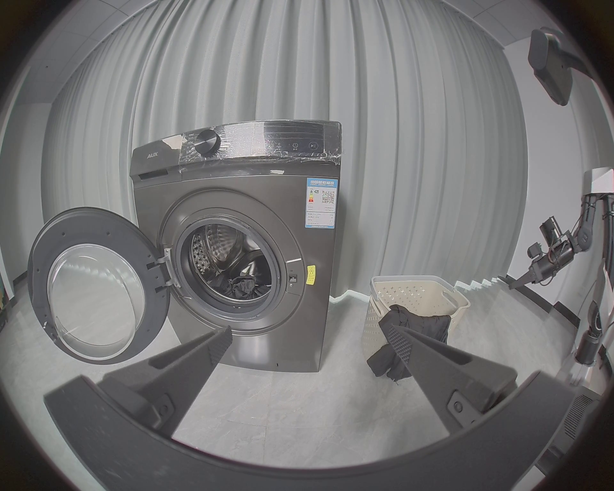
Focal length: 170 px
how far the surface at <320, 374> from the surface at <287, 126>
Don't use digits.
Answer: thirty-three inches
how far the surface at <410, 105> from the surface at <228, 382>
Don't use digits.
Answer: sixty-six inches
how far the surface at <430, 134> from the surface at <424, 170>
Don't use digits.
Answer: nine inches
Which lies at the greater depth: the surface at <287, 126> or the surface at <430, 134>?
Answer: the surface at <430, 134>
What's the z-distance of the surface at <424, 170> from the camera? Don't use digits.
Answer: thirty-four inches
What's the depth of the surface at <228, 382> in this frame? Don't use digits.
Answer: twenty inches
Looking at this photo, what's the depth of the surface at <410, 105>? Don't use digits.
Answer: twenty-seven inches
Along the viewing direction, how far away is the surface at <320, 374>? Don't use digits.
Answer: twenty-three inches
